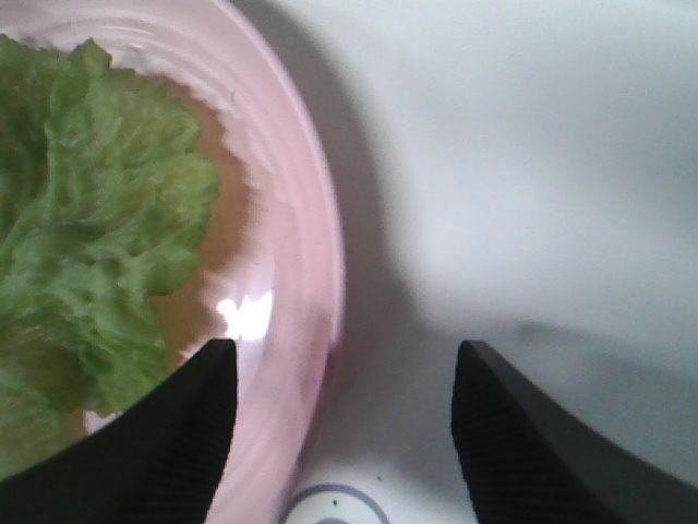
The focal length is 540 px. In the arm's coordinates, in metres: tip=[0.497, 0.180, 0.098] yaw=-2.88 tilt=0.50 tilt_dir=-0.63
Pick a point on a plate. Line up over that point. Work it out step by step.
Plate: pixel (267, 288)
Spot straight below the gripper: (386, 352)
Gap right in the picture: about -0.035 m
Gap up in the picture: about 0.017 m
Picture right, in the arm's axes = (cos(yaw), sin(yaw)) = (cos(-2.88), sin(-2.88)) = (-0.966, -0.259)
Picture up, in the arm's axes = (-sin(yaw), cos(yaw)) = (0.259, -0.966)
Move = gap right * picture right + gap up * picture up = -0.035 * (-0.966, -0.259) + 0.017 * (0.259, -0.966) = (0.038, -0.007) m
New position = tip + move = (0.497, 0.180) + (0.038, -0.007) = (0.535, 0.173) m
Distance to move = sqrt(0.038^2 + (-0.007)^2) = 0.039 m
Lined up to begin with (within 0.02 m)? 0.039 >= 0.02, so no
